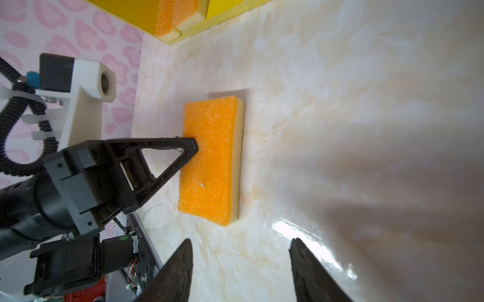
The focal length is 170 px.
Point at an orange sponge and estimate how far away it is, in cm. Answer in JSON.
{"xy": [212, 117], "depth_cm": 17.7}
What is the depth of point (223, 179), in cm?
16.2
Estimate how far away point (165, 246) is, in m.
0.29
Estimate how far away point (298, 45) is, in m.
0.14
